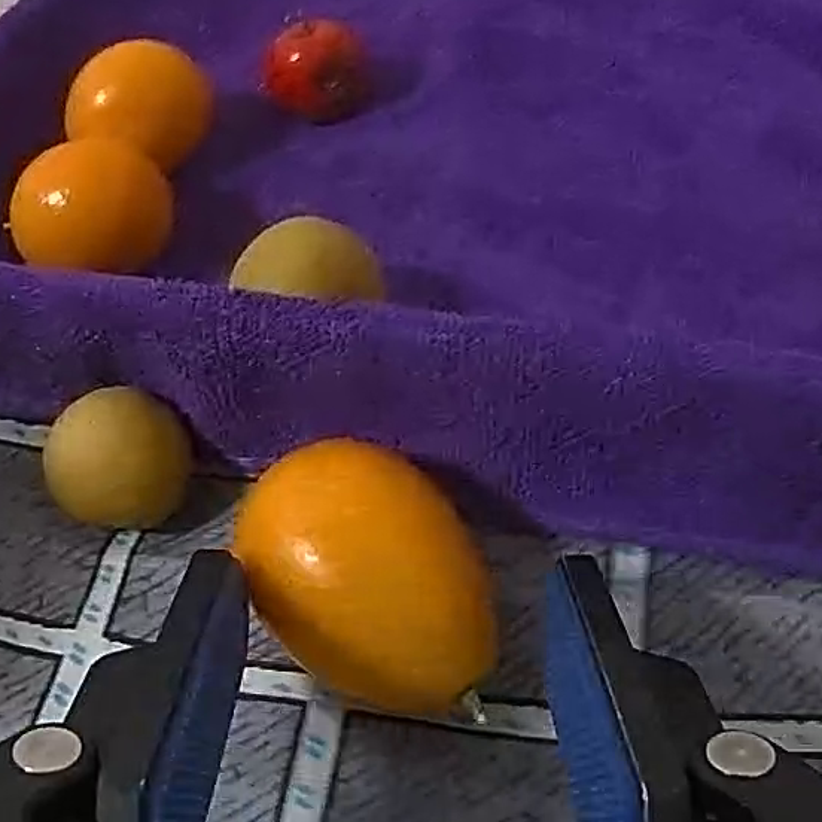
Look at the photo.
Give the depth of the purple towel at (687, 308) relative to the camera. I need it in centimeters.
Roughly 16 centimeters.
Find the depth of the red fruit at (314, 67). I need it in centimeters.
20 centimeters, roughly.
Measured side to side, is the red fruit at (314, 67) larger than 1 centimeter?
Yep
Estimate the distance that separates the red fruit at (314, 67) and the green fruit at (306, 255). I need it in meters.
Roughly 0.07 meters in a straight line.
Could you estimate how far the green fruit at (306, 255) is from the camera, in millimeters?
It's 147 millimeters away.
